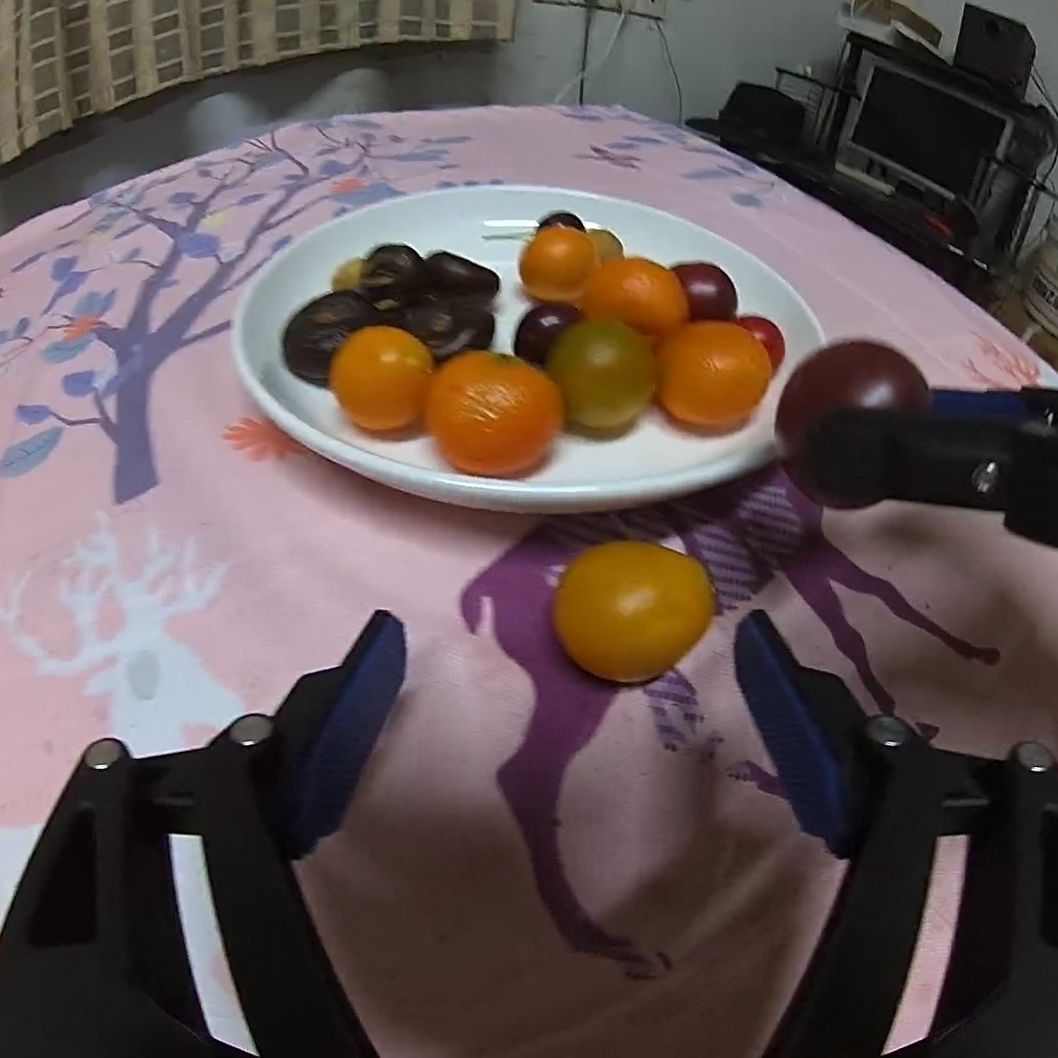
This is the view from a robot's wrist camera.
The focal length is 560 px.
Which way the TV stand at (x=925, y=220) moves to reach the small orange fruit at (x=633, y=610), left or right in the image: left.
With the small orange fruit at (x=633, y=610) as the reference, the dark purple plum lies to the right in the picture.
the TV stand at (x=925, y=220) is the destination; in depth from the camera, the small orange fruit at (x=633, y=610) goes farther
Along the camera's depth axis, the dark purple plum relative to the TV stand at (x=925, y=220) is closer.
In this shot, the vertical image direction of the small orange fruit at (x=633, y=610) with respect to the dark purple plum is down.
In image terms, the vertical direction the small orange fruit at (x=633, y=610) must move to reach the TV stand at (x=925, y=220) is up.
